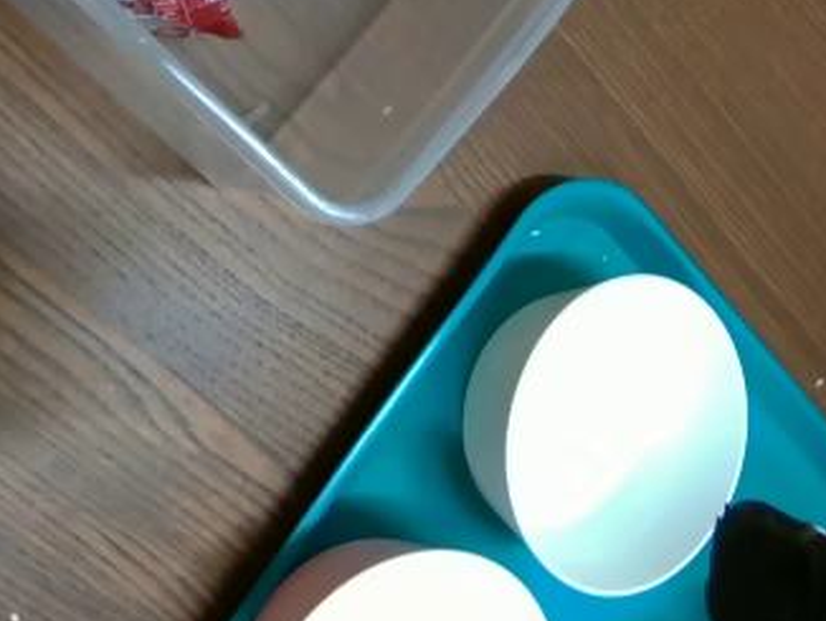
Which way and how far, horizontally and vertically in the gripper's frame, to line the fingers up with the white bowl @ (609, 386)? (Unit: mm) 120 to the right / 133 down
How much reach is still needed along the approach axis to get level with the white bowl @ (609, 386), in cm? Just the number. 21.0
